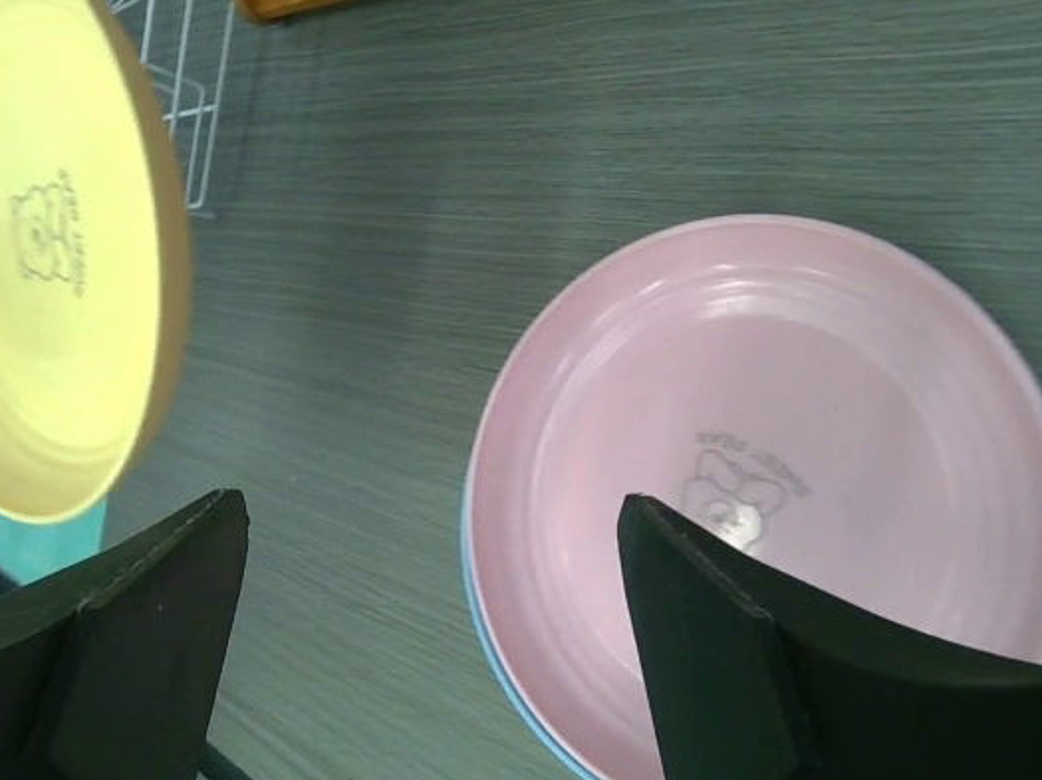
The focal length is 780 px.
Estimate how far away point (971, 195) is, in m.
0.25
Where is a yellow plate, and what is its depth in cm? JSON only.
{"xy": [6, 133], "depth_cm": 28.2}
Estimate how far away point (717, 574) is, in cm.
10.0
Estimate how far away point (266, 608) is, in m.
0.45
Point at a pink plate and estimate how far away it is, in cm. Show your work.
Location: (782, 378)
Endpoints: (472, 600), (1031, 377)
Apparent size = √((1031 - 472)² + (600 - 377)²) = 602 px
Physical size ≈ 19.6 cm
Depth = focal length · physical size / apparent size = 780 · 19.6 / 602 = 25.4 cm
